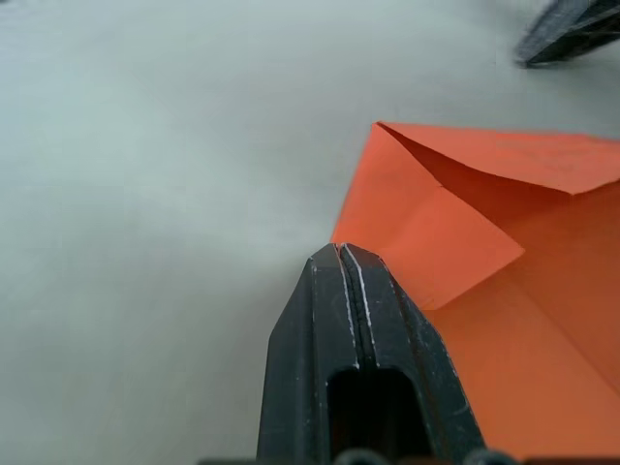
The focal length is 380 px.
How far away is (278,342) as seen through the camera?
0.06 meters

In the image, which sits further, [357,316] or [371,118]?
[371,118]

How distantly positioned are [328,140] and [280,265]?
47 mm

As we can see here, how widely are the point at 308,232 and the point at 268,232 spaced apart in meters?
0.01

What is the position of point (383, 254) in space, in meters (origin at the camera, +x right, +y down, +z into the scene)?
(0.018, 0.006, 0.095)

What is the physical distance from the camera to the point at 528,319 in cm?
9.4

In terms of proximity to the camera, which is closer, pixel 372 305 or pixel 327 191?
pixel 372 305

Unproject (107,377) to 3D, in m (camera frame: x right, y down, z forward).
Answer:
(-0.043, 0.031, 0.080)

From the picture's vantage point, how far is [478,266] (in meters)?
0.09

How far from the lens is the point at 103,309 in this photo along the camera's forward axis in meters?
0.09

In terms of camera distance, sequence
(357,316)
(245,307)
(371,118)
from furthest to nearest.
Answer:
(371,118) → (245,307) → (357,316)

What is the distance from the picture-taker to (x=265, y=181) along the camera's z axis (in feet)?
0.37

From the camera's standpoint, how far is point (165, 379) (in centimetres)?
8.1

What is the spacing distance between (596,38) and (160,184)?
172 millimetres

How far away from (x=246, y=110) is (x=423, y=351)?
9.5 centimetres

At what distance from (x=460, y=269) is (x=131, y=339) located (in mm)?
77

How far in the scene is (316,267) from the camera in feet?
0.24

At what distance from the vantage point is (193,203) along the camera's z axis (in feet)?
0.34

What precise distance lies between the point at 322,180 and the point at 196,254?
0.142ft

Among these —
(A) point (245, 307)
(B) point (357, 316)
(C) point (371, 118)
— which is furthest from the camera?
(C) point (371, 118)

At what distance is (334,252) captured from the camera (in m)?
0.09

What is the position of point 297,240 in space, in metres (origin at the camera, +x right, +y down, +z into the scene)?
(-0.003, 0.002, 0.105)
